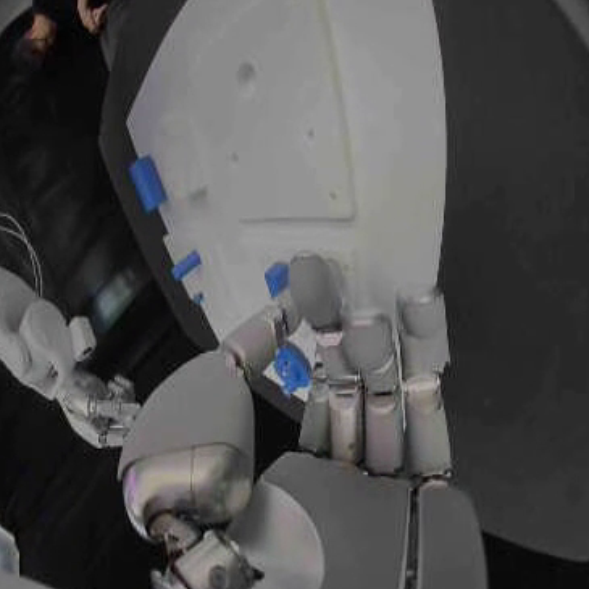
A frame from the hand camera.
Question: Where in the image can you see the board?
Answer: (291,87)

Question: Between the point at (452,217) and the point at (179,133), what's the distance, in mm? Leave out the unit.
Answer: 216

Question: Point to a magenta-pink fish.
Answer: Can't see any magenta-pink fish

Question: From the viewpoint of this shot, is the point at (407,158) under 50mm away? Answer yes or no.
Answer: No

